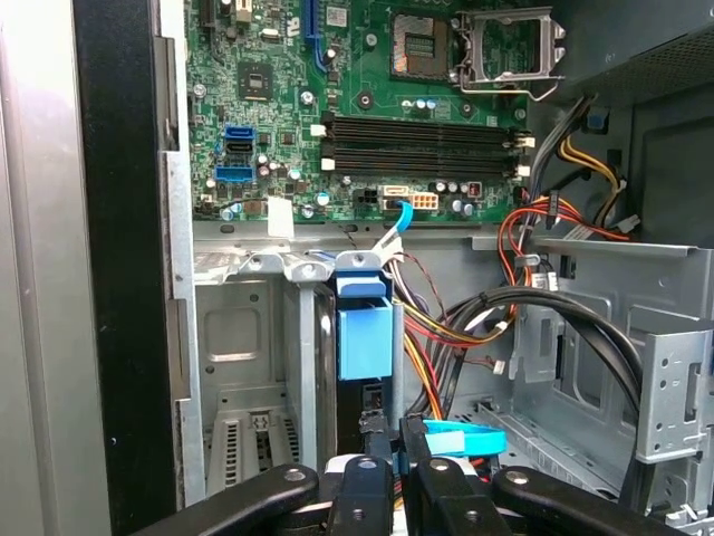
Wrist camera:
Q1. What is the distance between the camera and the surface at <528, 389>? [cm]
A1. About 34.1 cm.

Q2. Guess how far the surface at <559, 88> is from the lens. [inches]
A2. About 12.3 in.

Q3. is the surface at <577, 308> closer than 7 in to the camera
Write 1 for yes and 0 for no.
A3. 0

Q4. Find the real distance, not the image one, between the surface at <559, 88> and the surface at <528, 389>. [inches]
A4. About 8.8 in.

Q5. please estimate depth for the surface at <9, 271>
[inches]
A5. About 10.7 in.

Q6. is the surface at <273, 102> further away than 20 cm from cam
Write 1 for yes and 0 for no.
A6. 1

